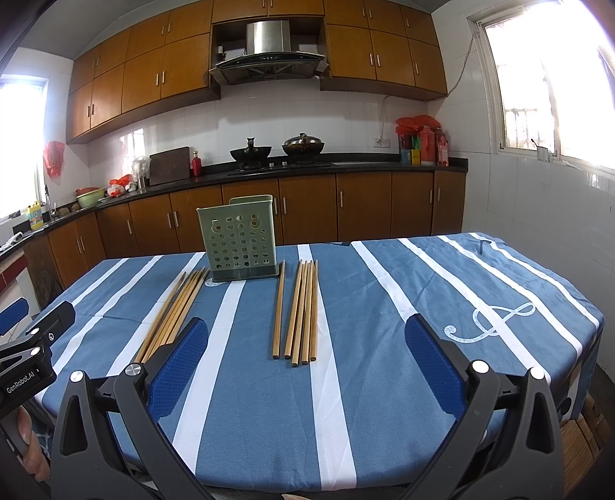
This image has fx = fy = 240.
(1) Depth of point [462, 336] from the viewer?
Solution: Around 0.8 feet.
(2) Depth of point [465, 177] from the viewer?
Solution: Around 5.3 feet.
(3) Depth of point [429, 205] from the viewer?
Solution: Around 5.5 feet.
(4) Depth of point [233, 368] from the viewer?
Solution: Around 0.8 feet.
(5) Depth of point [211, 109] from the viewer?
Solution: Around 5.6 feet.
